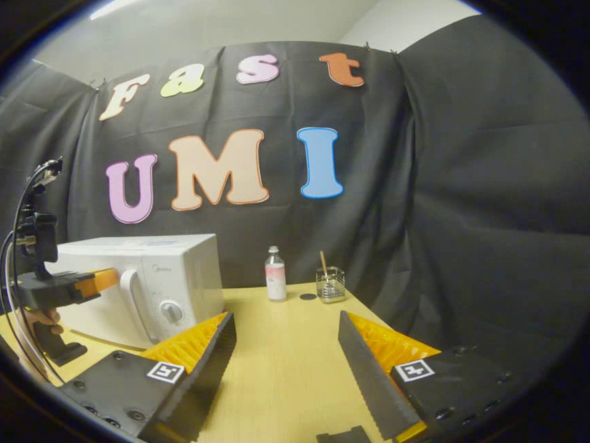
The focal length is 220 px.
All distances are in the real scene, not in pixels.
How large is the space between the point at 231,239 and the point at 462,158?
917 millimetres

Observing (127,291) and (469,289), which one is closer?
(127,291)

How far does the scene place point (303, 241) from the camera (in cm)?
81.1

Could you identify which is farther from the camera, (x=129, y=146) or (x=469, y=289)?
(x=129, y=146)

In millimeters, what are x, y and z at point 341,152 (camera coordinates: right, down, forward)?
(180, -302, 798)

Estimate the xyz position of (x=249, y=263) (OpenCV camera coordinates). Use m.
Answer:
(-0.168, 0.177, 0.784)

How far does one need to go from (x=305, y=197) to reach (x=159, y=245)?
0.54 m

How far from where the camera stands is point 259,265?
79.1 cm

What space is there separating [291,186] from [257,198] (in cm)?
13.1

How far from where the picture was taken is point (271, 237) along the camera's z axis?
0.79 metres

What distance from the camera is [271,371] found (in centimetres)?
30.0

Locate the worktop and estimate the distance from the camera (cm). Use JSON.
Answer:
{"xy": [281, 369], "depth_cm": 30.8}

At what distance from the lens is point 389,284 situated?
0.87 m

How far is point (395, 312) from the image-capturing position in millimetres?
872

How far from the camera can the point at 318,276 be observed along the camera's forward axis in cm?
68.4

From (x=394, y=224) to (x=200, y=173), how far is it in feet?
2.61

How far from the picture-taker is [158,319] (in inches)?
11.85

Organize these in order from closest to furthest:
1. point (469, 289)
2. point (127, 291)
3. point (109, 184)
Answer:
1. point (127, 291)
2. point (469, 289)
3. point (109, 184)
